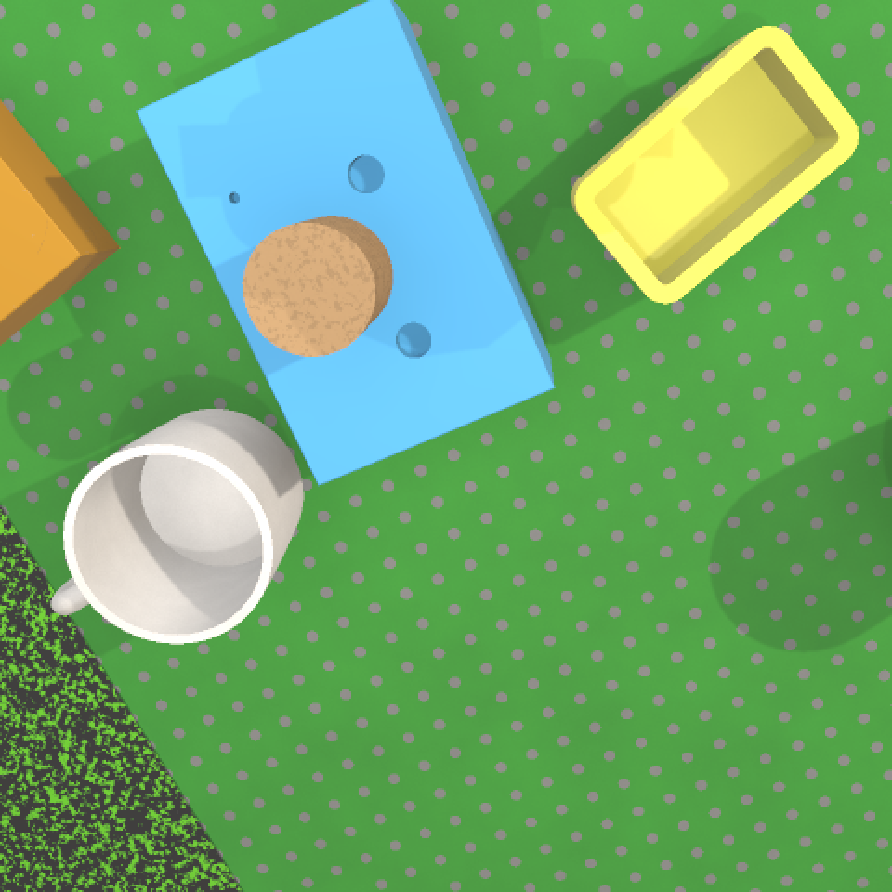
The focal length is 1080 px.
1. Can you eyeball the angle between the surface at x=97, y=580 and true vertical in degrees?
Around 2°.
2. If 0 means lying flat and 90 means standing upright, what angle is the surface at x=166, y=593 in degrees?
Around 88°.
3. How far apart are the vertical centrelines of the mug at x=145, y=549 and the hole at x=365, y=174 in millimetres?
Around 161 millimetres.
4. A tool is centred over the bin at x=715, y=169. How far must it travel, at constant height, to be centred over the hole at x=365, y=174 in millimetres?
Around 129 millimetres.
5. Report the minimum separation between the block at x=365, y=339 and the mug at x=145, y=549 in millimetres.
Around 22 millimetres.
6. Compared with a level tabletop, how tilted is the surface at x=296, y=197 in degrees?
Around 0°.
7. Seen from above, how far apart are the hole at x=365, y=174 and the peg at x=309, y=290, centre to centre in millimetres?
Around 38 millimetres.
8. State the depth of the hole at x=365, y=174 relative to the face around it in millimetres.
Around 8 millimetres.
